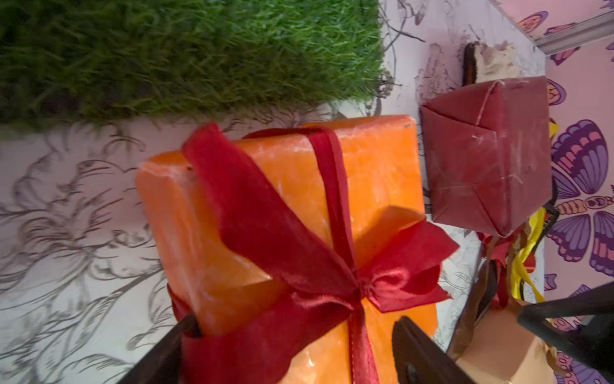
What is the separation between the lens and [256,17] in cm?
15.3

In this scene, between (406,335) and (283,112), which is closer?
(406,335)

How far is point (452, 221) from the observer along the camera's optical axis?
0.923ft

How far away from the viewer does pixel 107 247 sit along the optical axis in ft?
0.397

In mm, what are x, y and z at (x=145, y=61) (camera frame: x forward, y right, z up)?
(120, -81, 61)

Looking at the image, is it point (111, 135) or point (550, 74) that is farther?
point (550, 74)

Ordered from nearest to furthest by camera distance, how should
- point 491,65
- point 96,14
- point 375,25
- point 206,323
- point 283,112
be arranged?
point 206,323, point 96,14, point 283,112, point 375,25, point 491,65

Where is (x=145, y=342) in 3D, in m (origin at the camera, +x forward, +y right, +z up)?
(0.131, -0.089, -0.078)

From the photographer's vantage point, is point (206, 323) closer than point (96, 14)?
Yes

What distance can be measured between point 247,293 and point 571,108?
81.3cm

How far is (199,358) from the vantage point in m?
0.070

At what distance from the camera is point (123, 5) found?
0.372 ft

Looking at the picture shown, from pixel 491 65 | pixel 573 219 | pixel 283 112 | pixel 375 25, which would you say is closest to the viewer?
pixel 283 112

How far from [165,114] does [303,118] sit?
3.76 inches

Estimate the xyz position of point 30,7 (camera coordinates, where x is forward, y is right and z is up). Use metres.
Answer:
(0.095, -0.113, 0.071)

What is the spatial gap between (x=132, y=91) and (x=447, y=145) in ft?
0.897

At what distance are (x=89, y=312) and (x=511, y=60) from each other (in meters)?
0.597

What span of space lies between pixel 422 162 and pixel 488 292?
0.218 metres

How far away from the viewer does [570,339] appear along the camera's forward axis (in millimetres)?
191

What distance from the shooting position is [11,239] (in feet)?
0.333

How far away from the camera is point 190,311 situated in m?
0.088

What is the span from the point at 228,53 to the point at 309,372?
158mm

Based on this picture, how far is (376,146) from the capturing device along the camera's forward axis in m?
0.120
